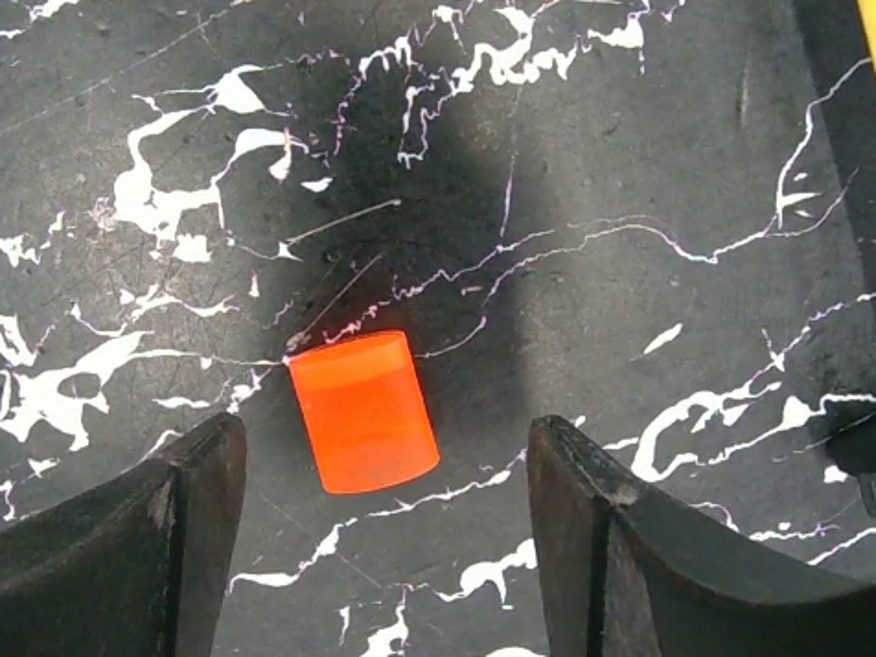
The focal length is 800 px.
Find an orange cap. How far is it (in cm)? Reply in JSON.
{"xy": [356, 378], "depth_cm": 16.7}
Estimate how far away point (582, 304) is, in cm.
18.1
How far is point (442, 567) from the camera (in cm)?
19.8
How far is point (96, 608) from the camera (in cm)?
8.0
